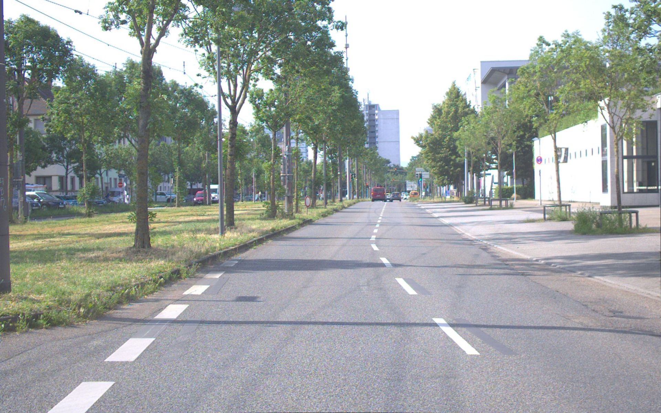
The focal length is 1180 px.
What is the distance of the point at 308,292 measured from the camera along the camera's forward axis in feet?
59.4

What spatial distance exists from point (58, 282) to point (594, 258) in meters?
12.9

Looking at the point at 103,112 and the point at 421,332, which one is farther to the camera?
the point at 103,112

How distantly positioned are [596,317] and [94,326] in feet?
20.5

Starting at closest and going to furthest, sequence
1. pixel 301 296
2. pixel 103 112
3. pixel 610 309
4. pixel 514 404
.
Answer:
pixel 514 404 < pixel 610 309 < pixel 301 296 < pixel 103 112

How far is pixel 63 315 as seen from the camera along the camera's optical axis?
41.8 feet

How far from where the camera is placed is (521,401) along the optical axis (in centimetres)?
863

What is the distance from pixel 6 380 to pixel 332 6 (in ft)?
85.3

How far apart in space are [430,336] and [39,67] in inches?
1549

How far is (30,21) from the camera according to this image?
163 ft

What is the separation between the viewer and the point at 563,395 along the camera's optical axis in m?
9.09

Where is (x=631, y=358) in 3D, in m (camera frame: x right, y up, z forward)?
(2.88, -1.48, 11.18)

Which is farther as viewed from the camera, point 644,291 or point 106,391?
point 644,291

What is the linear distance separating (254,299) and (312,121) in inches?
1346

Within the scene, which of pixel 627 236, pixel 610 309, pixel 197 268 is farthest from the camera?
pixel 627 236

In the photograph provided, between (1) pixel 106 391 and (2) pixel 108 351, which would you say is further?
(2) pixel 108 351

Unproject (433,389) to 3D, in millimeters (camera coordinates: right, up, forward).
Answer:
(823, -1453, 9206)

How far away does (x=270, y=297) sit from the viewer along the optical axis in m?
17.2

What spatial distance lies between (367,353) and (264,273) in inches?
422

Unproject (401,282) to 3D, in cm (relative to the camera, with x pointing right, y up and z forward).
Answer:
(124, -135, 1999)

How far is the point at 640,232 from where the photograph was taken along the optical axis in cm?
3373

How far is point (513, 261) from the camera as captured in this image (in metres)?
26.4

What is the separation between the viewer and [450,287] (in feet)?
62.4
